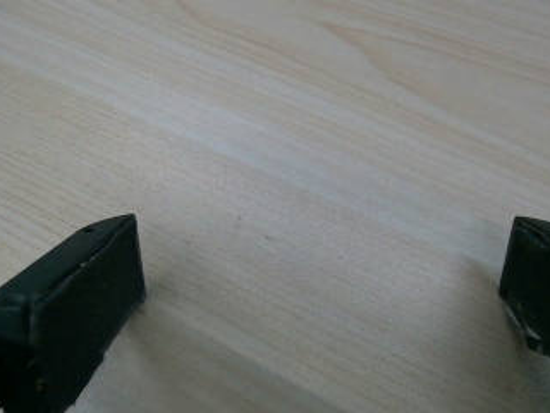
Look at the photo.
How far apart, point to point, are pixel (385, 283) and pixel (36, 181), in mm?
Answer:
approximately 117 mm
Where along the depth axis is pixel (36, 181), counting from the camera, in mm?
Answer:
approximately 127 mm
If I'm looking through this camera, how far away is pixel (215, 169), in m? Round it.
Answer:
approximately 0.13 m
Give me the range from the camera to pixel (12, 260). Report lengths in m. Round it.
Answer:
approximately 0.12 m
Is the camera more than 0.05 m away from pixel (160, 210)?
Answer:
yes
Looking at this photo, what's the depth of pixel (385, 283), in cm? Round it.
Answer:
approximately 11 cm
